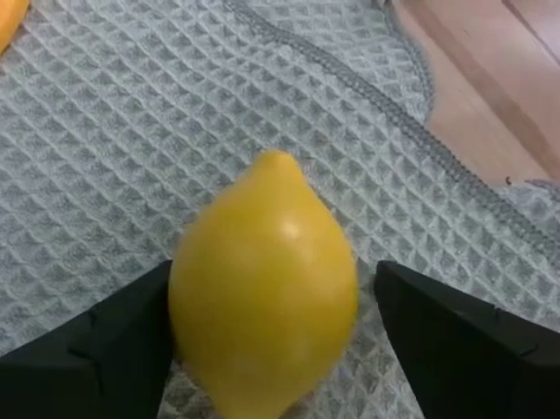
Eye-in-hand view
Input: Hey, is the grey cloth at [56, 213] at most 3 cm away from the gripper's fingertips if you measure in a straight line?
Output: nope
Input: Using the lemon at [264, 283] as the anchor, say whether the grey cloth at [56, 213] is right or left of it in the image.
Output: left
Input: Is the lemon at [264, 283] farther from the camera or closer to it than the grey cloth at [56, 213]?
Output: closer
Input: Toward the grey cloth at [56, 213] in the image: is the lemon at [264, 283] moved up or down?
Output: up
